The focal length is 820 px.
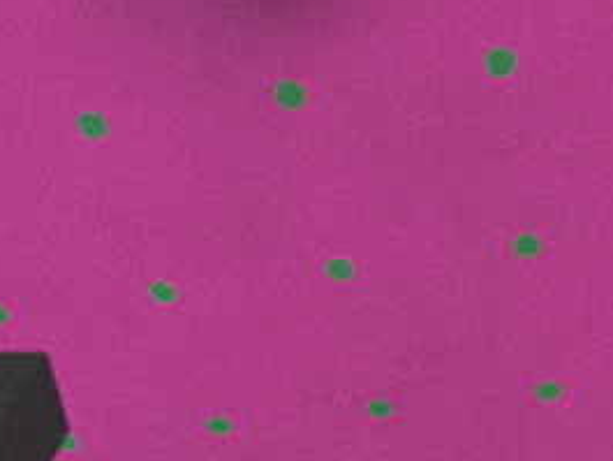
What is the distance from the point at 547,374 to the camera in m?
0.185

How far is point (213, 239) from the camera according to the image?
0.596 feet

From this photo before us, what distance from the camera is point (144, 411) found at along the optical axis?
0.212 metres

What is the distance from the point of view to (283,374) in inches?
7.81
